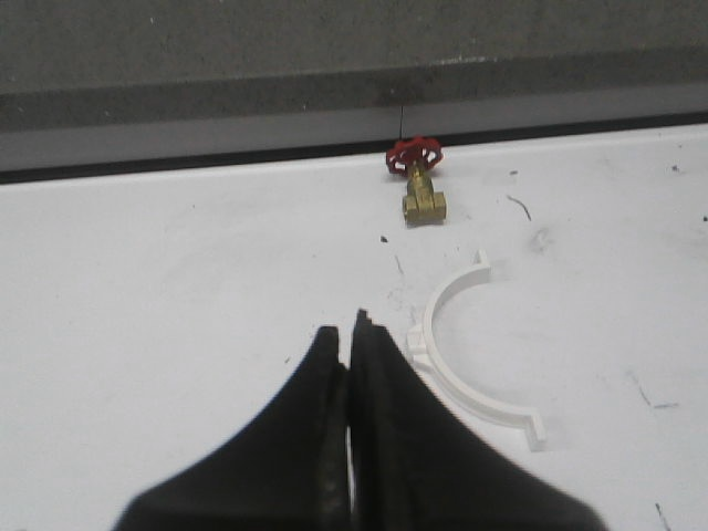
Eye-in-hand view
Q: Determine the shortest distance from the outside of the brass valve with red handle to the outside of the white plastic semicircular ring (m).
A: 0.049
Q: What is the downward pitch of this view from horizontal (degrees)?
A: 52
